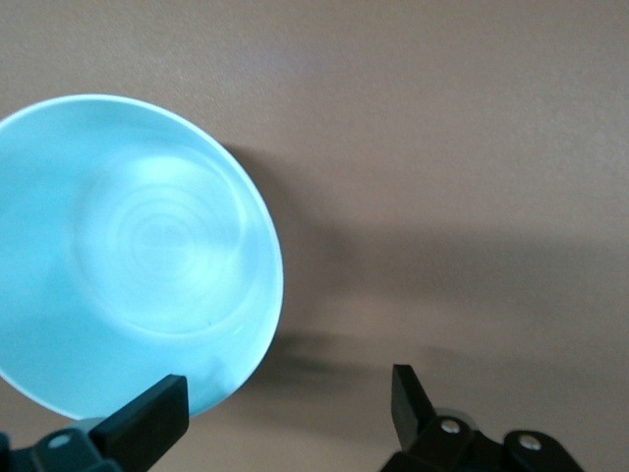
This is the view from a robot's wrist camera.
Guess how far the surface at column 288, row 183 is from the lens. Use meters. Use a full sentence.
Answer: The surface at column 288, row 183 appears at a camera distance of 0.170 meters.
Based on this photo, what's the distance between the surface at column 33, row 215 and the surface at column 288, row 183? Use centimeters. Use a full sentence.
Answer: As the crow flies, the surface at column 33, row 215 to the surface at column 288, row 183 is 10.4 centimeters.
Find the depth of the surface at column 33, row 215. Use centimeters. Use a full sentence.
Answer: The range from the camera to the surface at column 33, row 215 is 15.2 centimeters.
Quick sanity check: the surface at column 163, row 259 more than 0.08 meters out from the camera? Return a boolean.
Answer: true
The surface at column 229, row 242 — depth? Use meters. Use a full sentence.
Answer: Seen from the camera, the surface at column 229, row 242 lies at a depth of 0.170 meters.
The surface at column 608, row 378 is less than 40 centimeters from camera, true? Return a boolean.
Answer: true
